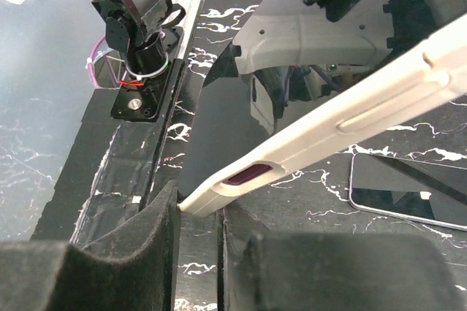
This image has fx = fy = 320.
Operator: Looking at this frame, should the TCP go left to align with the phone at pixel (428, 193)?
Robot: Nope.
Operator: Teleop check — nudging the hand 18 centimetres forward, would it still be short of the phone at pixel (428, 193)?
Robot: Nope.
